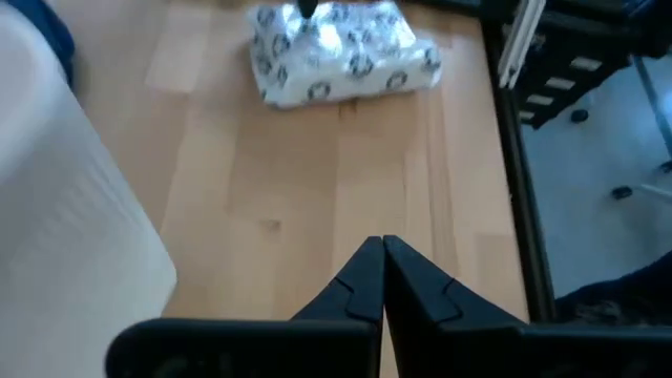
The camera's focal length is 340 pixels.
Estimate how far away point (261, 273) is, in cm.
27.0
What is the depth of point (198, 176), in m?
0.288
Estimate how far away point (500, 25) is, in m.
0.431
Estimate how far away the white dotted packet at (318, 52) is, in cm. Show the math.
Physical span ≈ 18.4 cm
Opposite edges: (251, 58), (435, 44)
Span in the image = √((435 − 251)² + (58 − 44)²) = 185 px
Depth = focal length × physical span ÷ span in the image = 340 × 18.4 ÷ 185 = 33.8 cm
